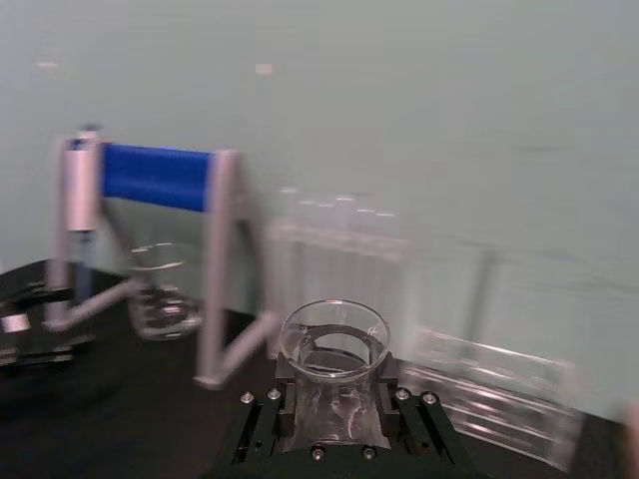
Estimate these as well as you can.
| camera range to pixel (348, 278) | 19.9 inches |
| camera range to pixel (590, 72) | 13.0 inches |
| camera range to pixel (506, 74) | 14.1 inches |
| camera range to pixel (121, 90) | 22.8 inches |
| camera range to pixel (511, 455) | 15.0 inches |
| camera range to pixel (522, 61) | 13.8 inches |
